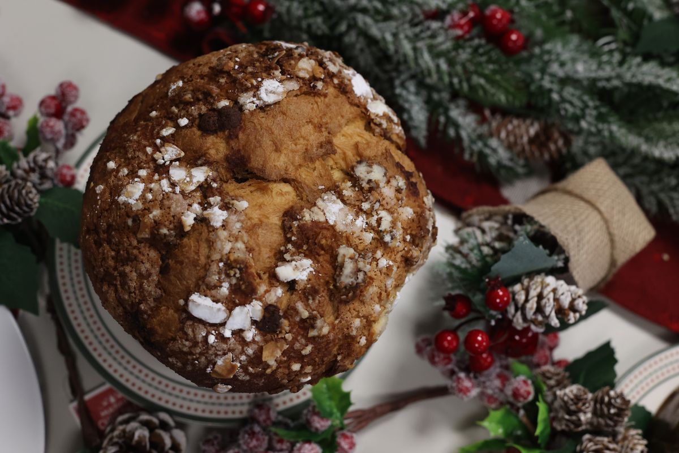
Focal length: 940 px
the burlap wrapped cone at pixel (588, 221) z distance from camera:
55.6 cm
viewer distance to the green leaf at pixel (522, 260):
52.3 cm
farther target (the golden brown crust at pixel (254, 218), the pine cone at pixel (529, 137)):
The pine cone
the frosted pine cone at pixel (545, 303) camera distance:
51.9 cm
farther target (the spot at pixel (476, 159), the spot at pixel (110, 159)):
The spot at pixel (476, 159)
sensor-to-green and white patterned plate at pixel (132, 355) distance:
54.0 cm
